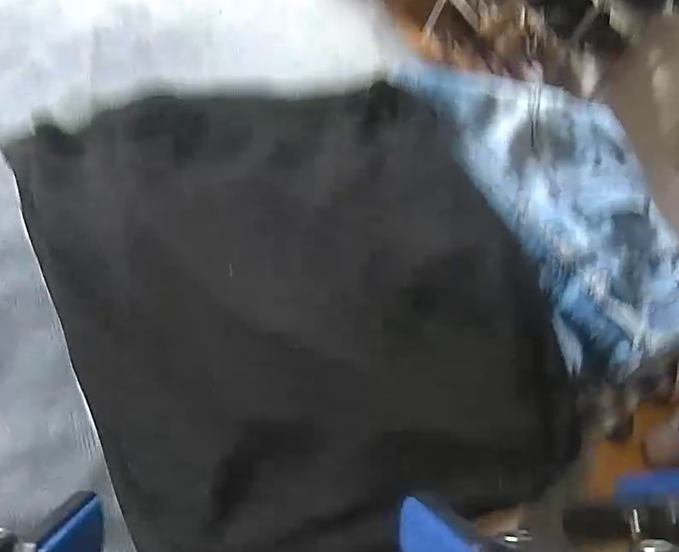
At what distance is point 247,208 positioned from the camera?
0.295 meters

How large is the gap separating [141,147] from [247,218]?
0.078 metres

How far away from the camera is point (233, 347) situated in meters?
0.240

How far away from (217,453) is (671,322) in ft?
1.234

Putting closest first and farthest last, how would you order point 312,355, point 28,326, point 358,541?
point 358,541, point 312,355, point 28,326

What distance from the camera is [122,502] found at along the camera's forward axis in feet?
0.709

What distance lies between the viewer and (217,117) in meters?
0.341

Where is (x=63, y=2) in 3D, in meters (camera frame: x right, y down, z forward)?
(-0.272, -0.292, 0.563)

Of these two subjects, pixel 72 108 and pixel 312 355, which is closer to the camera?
pixel 312 355

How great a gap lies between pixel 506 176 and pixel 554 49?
110.7cm

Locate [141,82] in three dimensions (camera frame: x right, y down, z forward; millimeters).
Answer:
(-173, -178, 532)

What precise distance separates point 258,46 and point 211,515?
1.741 ft

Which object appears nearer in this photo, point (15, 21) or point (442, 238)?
point (442, 238)

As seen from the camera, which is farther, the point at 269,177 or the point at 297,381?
the point at 269,177

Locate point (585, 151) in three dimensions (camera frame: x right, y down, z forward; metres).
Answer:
(0.202, -0.105, 0.484)

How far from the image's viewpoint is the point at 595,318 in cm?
37.8

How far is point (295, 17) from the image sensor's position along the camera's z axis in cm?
68.2

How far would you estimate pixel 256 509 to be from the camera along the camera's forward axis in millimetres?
206

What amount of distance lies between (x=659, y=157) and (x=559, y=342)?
1.247m

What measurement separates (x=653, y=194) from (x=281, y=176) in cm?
131.5

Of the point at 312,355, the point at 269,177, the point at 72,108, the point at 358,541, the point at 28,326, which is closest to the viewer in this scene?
the point at 358,541

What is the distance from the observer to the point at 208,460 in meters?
0.214

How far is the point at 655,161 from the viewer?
133.9 cm
